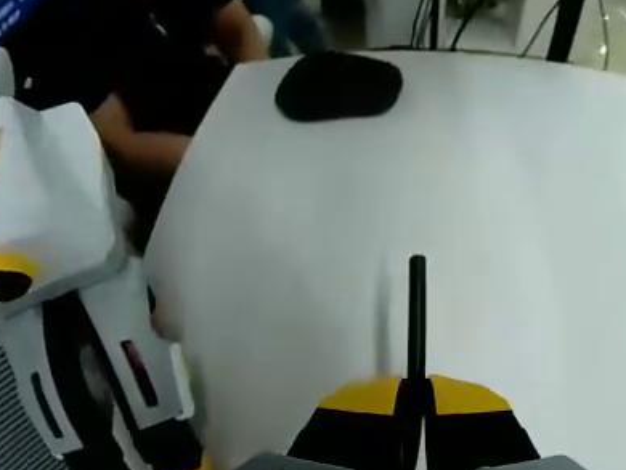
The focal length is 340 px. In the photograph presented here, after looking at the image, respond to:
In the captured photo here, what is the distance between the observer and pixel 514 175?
0.627ft

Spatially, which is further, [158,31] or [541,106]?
[158,31]

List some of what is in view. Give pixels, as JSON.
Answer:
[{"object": "black cable", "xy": [416, 311]}]

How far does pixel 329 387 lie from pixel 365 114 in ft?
0.623

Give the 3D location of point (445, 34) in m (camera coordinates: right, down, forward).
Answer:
(0.654, -1.082, 1.488)

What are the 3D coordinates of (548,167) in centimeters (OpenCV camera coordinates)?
(15.9, -4.6, 18.8)

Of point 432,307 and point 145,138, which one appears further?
point 145,138

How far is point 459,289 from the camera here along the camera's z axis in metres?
0.164

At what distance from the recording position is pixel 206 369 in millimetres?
173

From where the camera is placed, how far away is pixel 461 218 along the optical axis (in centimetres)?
18.4

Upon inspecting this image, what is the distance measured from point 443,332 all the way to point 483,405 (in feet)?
0.270

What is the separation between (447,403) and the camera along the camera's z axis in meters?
0.080

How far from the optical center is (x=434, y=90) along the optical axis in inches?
9.78

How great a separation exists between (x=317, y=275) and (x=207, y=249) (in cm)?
7.6

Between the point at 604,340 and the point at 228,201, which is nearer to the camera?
the point at 604,340

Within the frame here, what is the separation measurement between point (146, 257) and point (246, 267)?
0.272ft

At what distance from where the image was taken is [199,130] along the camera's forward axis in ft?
0.921

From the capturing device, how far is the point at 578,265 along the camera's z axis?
0.151m
